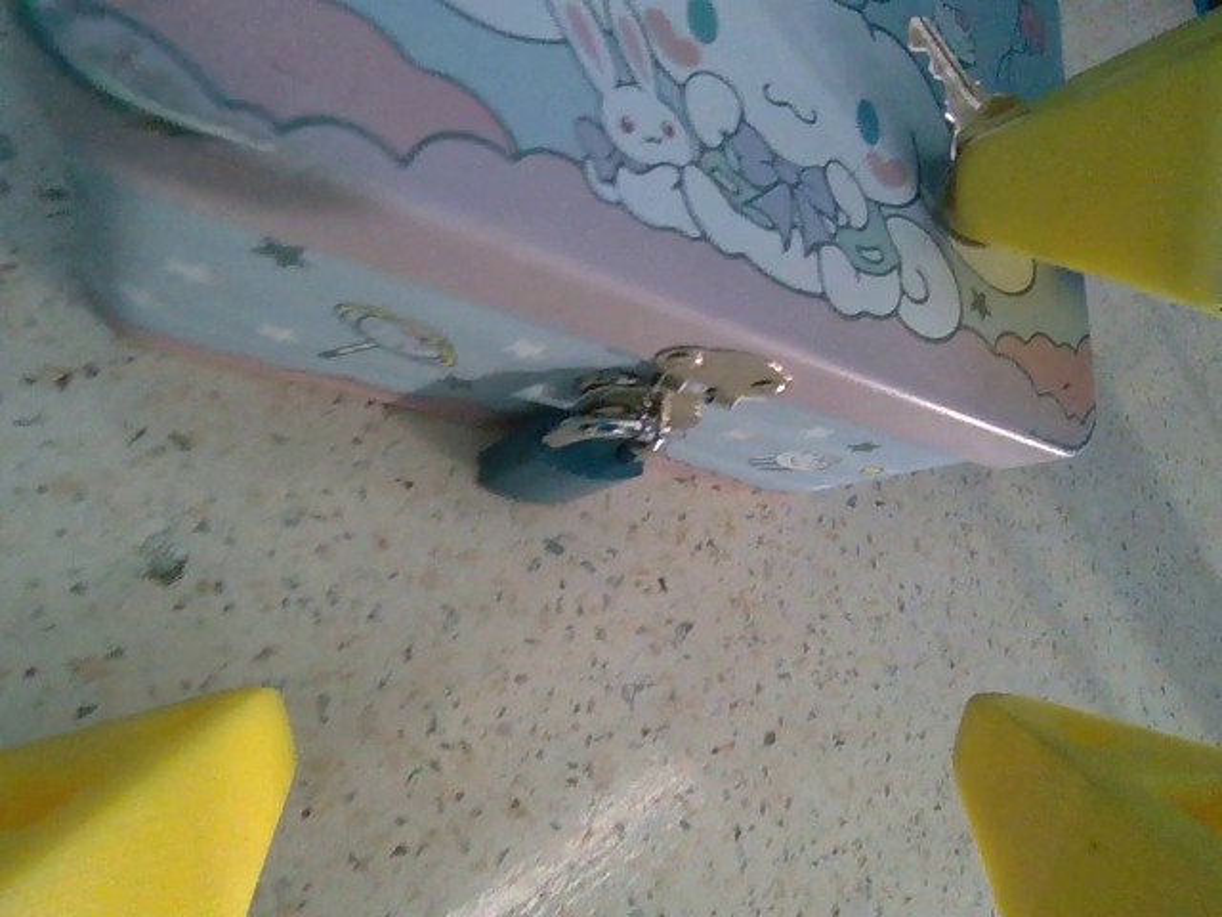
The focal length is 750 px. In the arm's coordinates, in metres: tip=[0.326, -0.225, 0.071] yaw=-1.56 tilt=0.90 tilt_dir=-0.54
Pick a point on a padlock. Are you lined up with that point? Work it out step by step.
Padlock: at (560, 459)
Spot straight below the gripper: (449, 703)
Error right in the picture ≈ 0.007 m
Error up in the picture ≈ 0.043 m
Picture right, in the arm's axes = (cos(yaw), sin(yaw)) = (cos(-1.56), sin(-1.56)) = (0.011, -1.000)
Picture up, in the arm's axes = (-sin(yaw), cos(yaw)) = (1.000, 0.011)
Move = error right * picture right + error up * picture up = 0.007 * (0.011, -1.000) + 0.043 * (1.000, 0.011) = (0.043, -0.007) m
New position = tip + move = (0.326, -0.225) + (0.043, -0.007) = (0.369, -0.232) m
Length of the move = sqrt(0.043^2 + (-0.007)^2) = 0.044 m
Lined up (within 0.02 m)? 0.044 >= 0.02, so no
